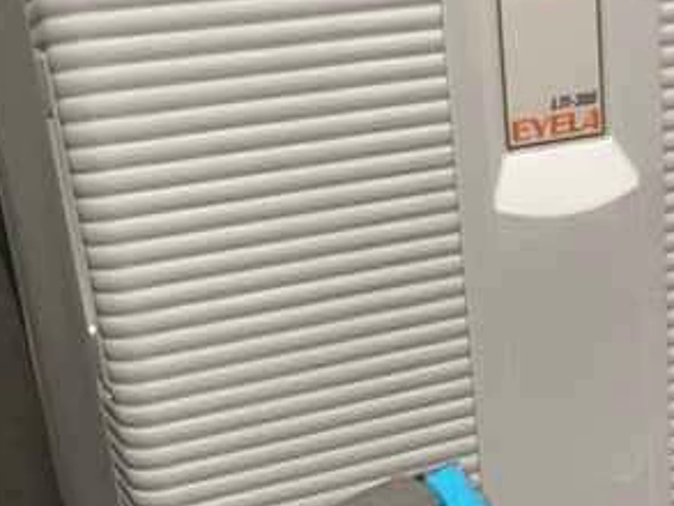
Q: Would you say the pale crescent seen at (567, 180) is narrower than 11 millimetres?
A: no
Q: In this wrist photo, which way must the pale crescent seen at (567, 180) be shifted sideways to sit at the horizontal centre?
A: left
